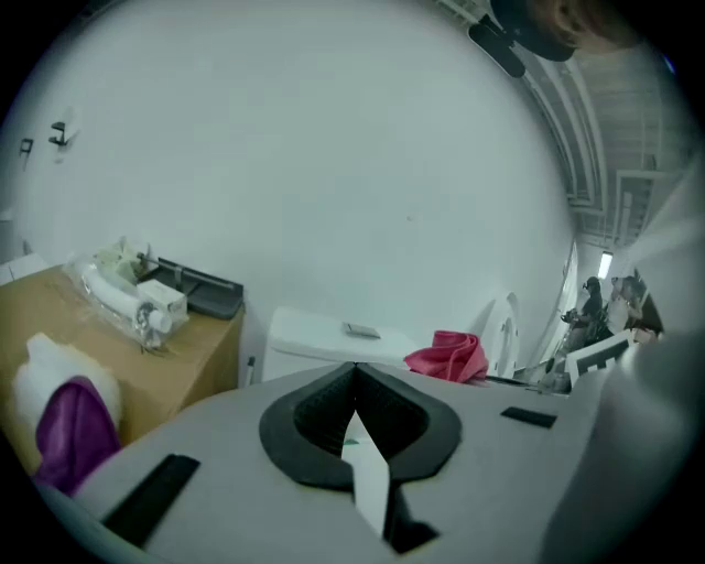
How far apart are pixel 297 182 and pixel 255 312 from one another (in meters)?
0.373

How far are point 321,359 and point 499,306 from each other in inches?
33.40

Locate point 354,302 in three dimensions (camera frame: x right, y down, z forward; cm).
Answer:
(0.3, 6.3, 50.0)

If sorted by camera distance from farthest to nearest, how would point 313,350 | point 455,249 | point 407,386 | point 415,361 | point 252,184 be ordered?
point 455,249, point 252,184, point 313,350, point 415,361, point 407,386

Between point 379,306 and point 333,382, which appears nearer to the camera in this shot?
point 333,382

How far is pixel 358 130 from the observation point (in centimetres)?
34.8

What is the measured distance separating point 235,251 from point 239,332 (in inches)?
8.93

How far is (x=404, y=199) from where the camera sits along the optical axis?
450mm

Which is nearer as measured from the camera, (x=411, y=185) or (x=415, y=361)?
(x=415, y=361)

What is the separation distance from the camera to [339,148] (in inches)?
14.16

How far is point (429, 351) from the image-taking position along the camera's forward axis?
0.521 ft

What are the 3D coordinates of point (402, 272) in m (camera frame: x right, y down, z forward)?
(0.158, -0.029, 0.518)

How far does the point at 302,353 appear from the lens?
10.92 inches

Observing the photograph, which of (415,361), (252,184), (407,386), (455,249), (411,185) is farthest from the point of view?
(455,249)

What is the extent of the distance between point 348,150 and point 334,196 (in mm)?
131

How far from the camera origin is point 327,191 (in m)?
0.394

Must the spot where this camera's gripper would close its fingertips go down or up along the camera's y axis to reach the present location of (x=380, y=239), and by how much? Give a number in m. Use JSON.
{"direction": "up", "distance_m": 0.176}

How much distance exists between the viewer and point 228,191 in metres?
0.328

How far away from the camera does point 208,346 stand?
0.241m

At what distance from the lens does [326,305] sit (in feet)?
1.579

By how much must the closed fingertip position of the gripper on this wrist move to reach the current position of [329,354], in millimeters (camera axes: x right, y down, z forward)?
(-50, 80, 179)

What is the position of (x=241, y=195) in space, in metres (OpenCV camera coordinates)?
(-0.277, -0.215, 0.342)

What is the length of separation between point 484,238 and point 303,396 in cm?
80.3

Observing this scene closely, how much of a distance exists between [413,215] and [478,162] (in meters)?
0.406

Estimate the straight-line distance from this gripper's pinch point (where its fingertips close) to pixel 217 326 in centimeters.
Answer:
36.9

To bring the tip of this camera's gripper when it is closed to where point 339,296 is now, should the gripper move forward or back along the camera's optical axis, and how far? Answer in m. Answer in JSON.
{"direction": "forward", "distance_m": 0.375}

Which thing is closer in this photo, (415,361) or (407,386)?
(407,386)
